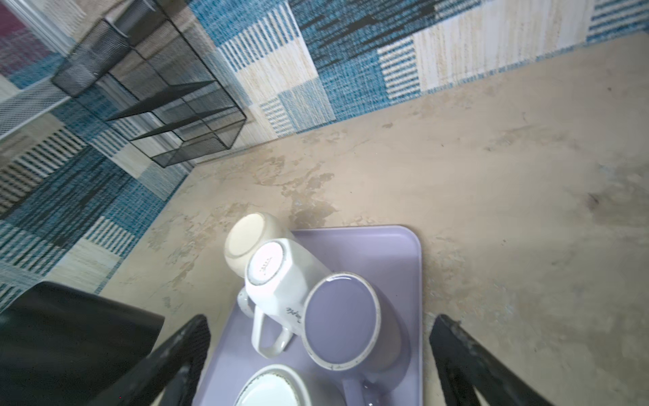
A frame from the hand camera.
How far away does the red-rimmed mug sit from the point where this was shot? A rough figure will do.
I don't see the red-rimmed mug anywhere in the frame.
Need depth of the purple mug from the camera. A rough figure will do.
The range from the camera to the purple mug is 8 inches.
